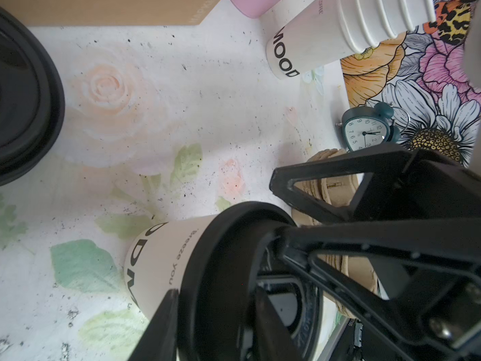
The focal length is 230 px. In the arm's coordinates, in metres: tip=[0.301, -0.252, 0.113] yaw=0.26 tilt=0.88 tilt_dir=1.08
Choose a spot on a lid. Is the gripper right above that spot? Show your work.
Lid: at (215, 276)
Where the gripper would land: (217, 302)
Error right in the image ≈ 0.000 m
Error up in the image ≈ 0.010 m
Image right, in the arm's axes = (cos(yaw), sin(yaw)) = (cos(0.26), sin(0.26)) = (0.966, 0.257)
Image up, in the arm's axes = (-sin(yaw), cos(yaw)) = (-0.257, 0.966)
Move = error right × image right + error up × image up = 0.000 × (0.966, 0.257) + 0.010 × (-0.257, 0.966) = (-0.003, 0.010) m
Target = tip + move = (0.301, -0.252) + (-0.003, 0.010) = (0.298, -0.242) m
Distance to move = √((-0.003)² + 0.010²) = 0.010 m
Lined up (within 0.02 m)? 0.010 < 0.02, so yes
